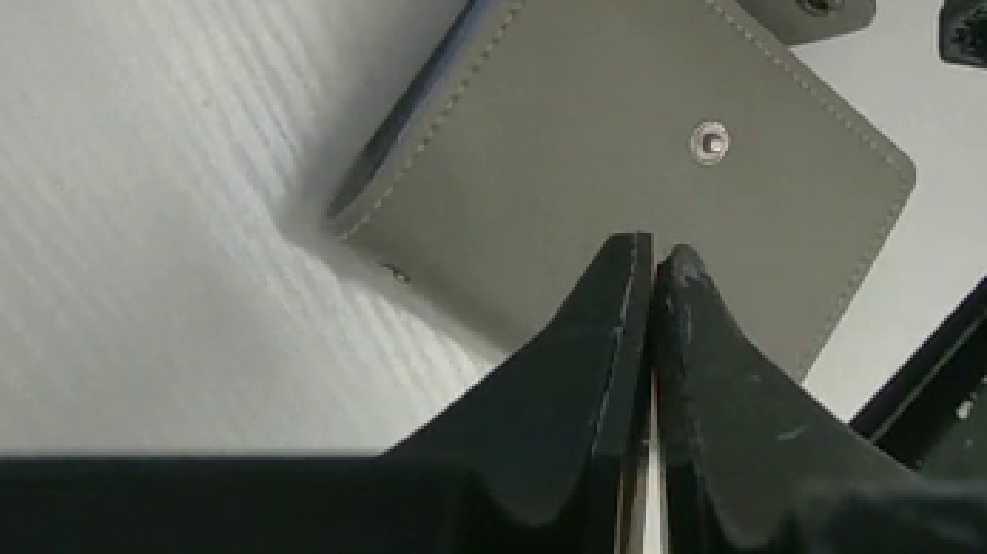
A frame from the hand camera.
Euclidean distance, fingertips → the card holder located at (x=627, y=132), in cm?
6.2
